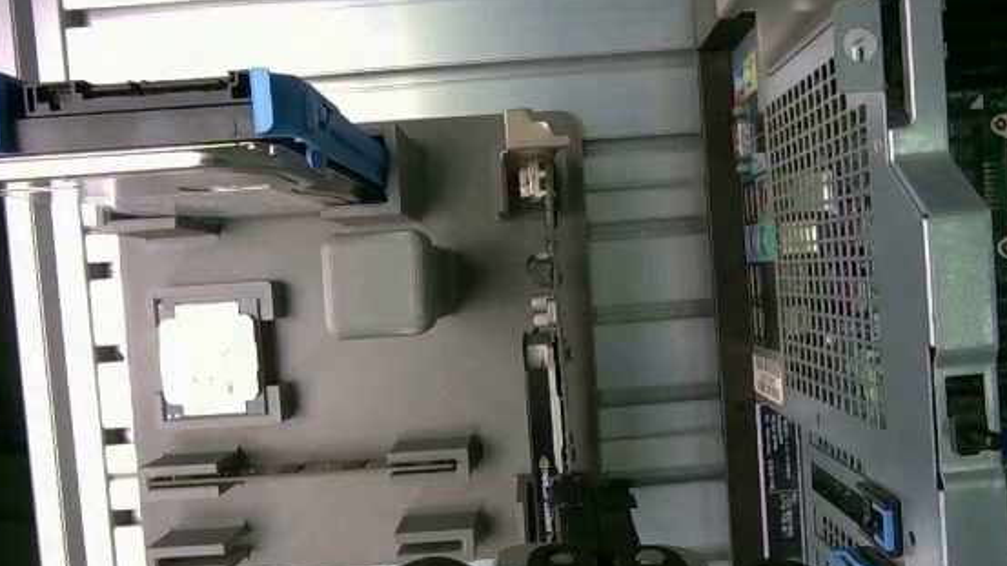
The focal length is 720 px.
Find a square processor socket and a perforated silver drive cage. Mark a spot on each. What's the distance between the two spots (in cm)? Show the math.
Square processor socket: pixel (212, 324), depth ≈ 31.8 cm
Perforated silver drive cage: pixel (884, 264), depth ≈ 19.3 cm
Gap across the image ≈ 24.2 cm
Depth gap = 31.8 - 19.3 = 12.5 cm
Total distance = sqrt(gap across the image^2 + depth gap^2) = sqrt(24.2^2 + 12.5^2) = 27.2 cm
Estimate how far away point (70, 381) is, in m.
0.34
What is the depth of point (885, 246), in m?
0.19
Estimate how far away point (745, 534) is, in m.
0.33
